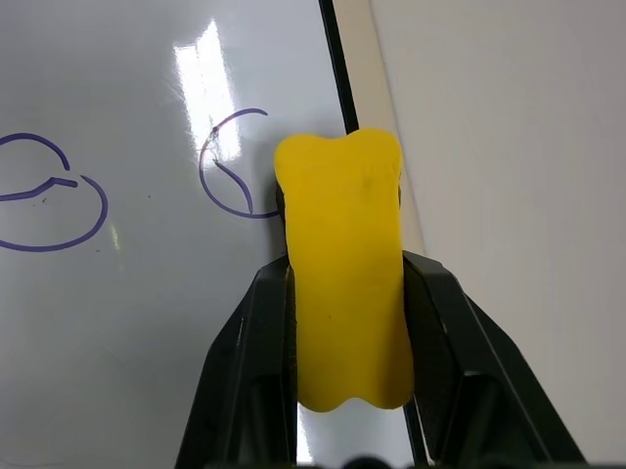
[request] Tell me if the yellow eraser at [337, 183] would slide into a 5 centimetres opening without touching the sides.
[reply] Yes
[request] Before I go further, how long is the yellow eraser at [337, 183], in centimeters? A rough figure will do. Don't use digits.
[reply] Six centimetres
